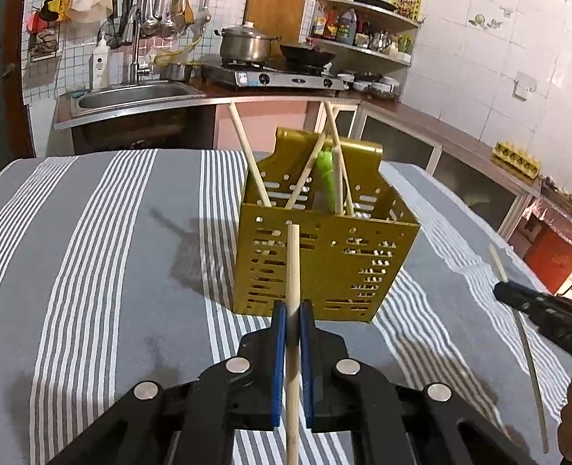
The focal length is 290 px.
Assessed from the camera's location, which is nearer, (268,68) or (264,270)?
(264,270)

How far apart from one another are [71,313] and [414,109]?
2109 mm

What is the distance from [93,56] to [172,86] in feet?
1.487

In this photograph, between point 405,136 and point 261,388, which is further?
point 405,136

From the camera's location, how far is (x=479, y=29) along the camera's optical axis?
1231 millimetres

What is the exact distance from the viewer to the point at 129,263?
11.84 inches

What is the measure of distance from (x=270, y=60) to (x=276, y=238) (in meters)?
1.599

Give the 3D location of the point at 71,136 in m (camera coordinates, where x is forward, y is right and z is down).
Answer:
(0.719, -0.686, -0.310)

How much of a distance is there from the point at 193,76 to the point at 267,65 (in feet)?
1.264

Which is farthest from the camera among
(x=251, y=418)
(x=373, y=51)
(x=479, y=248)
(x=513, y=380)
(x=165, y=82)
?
(x=373, y=51)

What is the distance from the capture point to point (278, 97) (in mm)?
1178

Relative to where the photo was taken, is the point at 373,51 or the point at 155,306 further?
the point at 373,51

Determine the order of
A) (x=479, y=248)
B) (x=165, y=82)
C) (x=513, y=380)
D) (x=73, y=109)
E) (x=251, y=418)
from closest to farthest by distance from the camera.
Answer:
(x=251, y=418), (x=513, y=380), (x=479, y=248), (x=73, y=109), (x=165, y=82)

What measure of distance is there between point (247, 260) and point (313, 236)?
2.28 inches

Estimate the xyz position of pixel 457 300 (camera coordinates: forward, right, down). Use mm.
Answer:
(338, 228, 90)

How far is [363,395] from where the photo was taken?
0.061m

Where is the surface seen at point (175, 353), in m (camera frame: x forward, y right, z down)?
(0.230, -0.098, 0.106)

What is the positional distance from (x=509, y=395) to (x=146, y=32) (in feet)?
5.334

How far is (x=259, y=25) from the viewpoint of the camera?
1420mm

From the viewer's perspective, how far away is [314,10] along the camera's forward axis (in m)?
1.576

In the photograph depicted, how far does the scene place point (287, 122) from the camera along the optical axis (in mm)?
1379

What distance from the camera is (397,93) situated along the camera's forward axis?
1.835 meters

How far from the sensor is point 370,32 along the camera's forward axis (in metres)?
1.643
